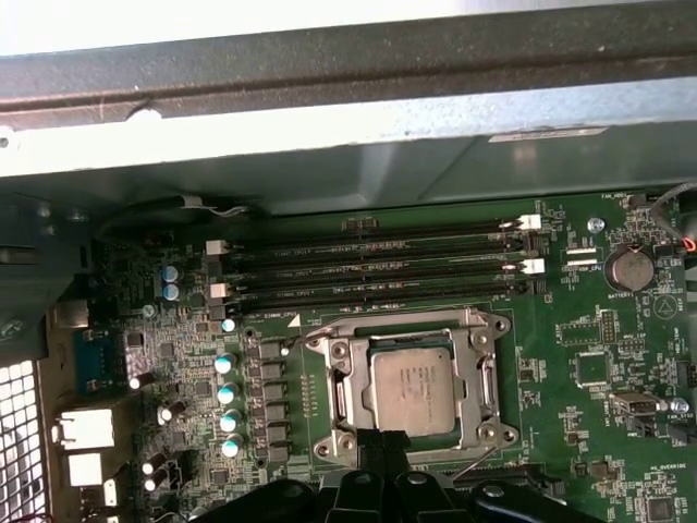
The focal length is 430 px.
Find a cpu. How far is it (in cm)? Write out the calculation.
Position in the image: (415, 388)
Opposite edges: (409, 347), (415, 435)
Span in the image = sqrt((415 - 409)**2 + (435 - 347)**2) = 88 px
True span ~ 4.3 cm
Distance = focal length * true span / span in the image = 430 * 4.3 / 88 = 21.0 cm
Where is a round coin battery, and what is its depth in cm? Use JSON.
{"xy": [625, 268], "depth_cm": 21.0}
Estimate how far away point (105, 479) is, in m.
0.19
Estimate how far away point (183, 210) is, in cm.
19.1
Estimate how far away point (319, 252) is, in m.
0.21
